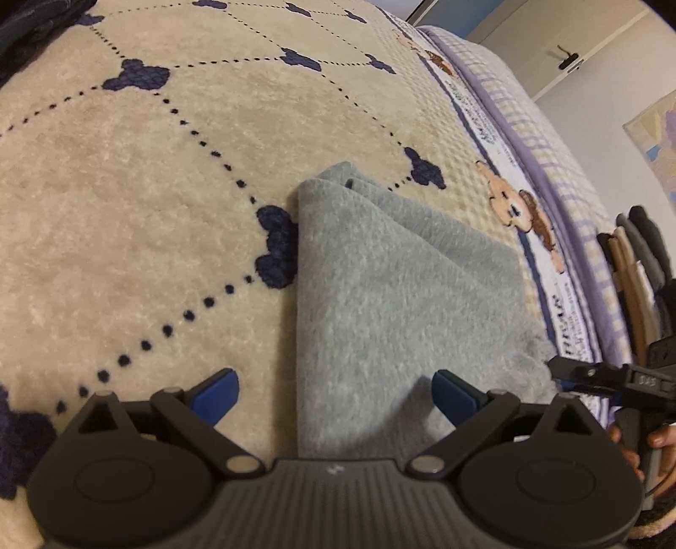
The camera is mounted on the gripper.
### What's the distance to the point at 494,266 from the camera position?
(A) 10.3 in
(B) 20.0 in
A

### The point at 178,133 and the point at 347,433: which is further from the camera?
(A) the point at 178,133
(B) the point at 347,433
A

### Tell me how far into the scene the point at 101,199 sits, measured from the camera.
(A) 9.4 in
(B) 16.4 in
(C) 5.4 in
C

### Camera-to-point at 459,83 range?
(A) 26.5 in
(B) 16.4 in
(C) 10.1 in
(D) 6.3 in
A

### What's the depth of the point at 394,358 in this frame?
(A) 9.8 in
(B) 3.7 in
(C) 6.0 in
(D) 2.2 in
C

